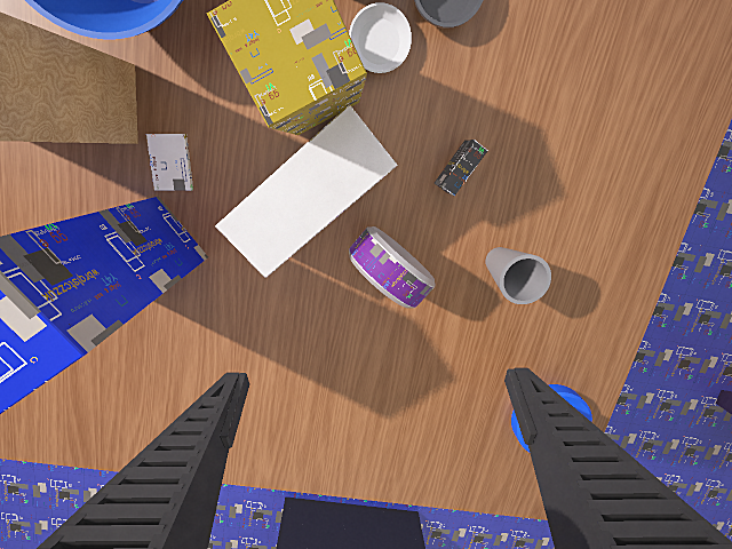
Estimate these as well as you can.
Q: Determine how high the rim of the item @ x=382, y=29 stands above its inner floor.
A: 1.1 cm.
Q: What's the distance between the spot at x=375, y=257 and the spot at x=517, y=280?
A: 15.6 cm.
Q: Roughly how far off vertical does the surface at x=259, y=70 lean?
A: 90°.
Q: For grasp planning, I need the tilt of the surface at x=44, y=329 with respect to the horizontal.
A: 0°.
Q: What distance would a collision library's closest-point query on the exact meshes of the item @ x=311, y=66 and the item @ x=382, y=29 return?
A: 1.2 cm.
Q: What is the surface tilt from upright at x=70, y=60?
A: 0°.
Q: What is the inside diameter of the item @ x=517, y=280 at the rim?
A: 4.0 cm.
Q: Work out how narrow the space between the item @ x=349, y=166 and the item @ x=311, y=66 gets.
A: 0.4 cm.
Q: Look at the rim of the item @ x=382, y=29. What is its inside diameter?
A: 5.2 cm.
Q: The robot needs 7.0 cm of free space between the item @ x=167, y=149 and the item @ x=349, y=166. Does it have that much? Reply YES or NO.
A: NO.
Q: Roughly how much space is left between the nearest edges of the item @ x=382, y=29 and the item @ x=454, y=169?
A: 9.2 cm.
